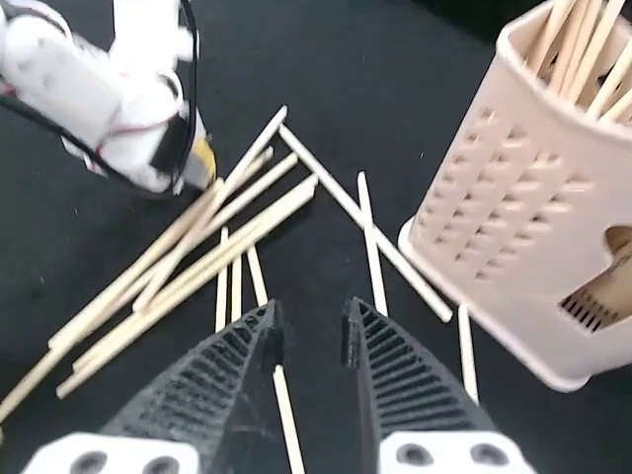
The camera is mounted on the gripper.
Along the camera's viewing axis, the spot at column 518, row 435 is 10 inches out.
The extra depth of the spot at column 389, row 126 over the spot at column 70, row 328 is 4 inches.
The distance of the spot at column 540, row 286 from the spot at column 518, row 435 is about 3 inches.
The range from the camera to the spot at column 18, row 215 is 11 inches.
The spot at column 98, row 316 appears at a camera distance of 10 inches.
